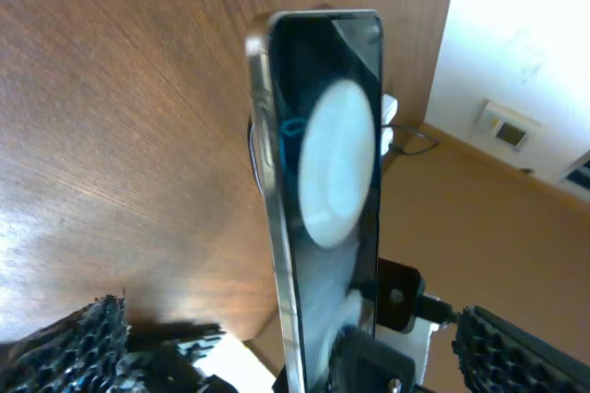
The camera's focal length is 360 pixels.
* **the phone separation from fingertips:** 7.3 cm
